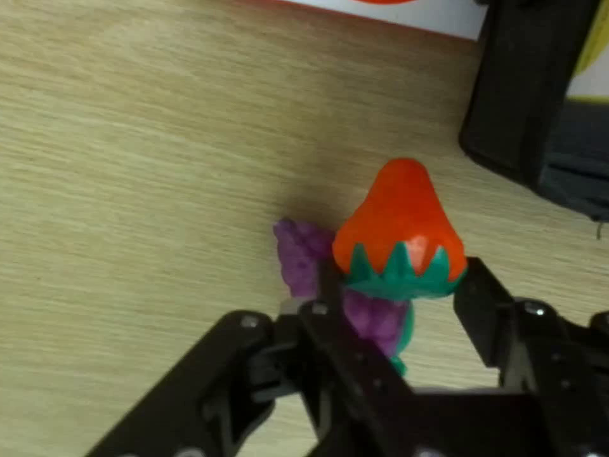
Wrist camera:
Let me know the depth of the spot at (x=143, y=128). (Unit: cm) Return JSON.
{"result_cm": 20.1}
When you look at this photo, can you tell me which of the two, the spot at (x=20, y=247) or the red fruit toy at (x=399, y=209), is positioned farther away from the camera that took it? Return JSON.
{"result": "spot at (x=20, y=247)"}
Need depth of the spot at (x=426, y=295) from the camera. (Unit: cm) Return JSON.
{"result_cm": 14.9}
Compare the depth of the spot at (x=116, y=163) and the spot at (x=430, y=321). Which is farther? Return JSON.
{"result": "spot at (x=430, y=321)"}
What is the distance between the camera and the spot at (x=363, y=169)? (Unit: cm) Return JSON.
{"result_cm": 20.8}
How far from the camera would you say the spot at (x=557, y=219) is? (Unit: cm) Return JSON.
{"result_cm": 21.7}
